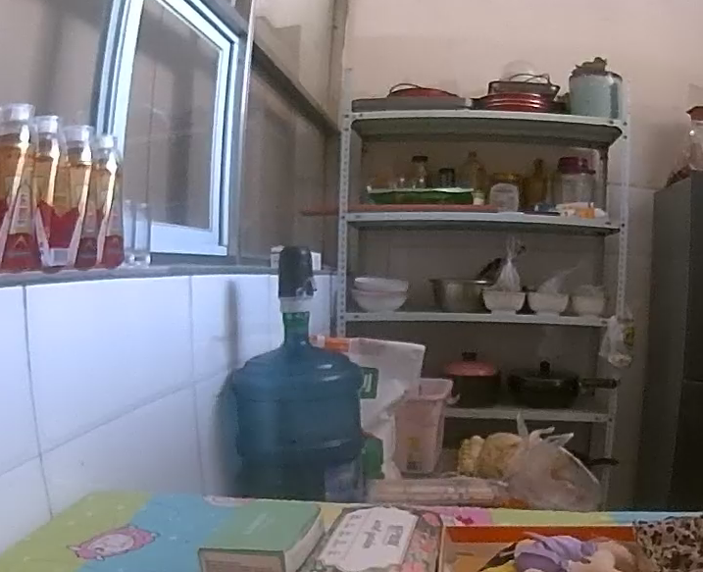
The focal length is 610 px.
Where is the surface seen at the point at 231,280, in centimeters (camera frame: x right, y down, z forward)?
(-24.9, -2.0, 125.7)

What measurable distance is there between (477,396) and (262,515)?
5.942 ft

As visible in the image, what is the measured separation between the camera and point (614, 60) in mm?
2339

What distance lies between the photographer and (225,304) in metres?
1.208

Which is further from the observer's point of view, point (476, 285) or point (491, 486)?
point (476, 285)

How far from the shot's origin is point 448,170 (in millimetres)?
2416

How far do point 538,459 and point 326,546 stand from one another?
35.04 inches

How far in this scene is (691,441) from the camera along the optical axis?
1748 mm

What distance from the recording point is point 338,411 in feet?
3.823

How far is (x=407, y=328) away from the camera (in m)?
2.353

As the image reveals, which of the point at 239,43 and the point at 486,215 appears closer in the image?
the point at 239,43

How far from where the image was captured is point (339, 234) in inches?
83.93

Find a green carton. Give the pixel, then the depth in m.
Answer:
(260,558), 0.358 m

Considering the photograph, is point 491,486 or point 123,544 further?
point 491,486

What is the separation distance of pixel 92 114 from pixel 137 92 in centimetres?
16.8

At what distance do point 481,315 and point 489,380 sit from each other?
261 millimetres

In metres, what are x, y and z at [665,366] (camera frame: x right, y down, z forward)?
(1.122, 0.248, 1.960)

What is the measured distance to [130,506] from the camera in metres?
0.622

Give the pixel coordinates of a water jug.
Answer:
(299, 426)
